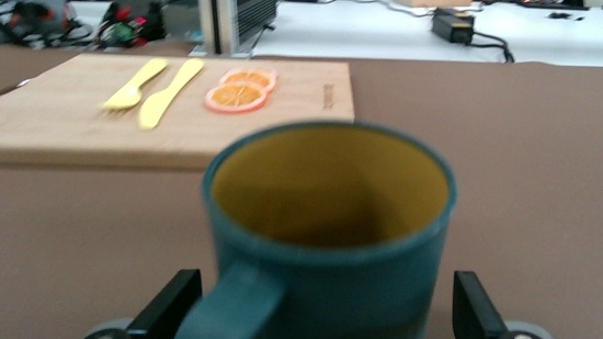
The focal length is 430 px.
### Gripper-to-cup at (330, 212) alignment offset, please. Use centimeters.
right: 0.0; up: 2.8

### How far past the fingertips, in the pointing direction, is the cup (centimeters)? Leave out the unit.
1.6

### Q: lateral offset of the handle at (217, 329) from the end effector's fingertips. Use centimeters.
left: 2.1

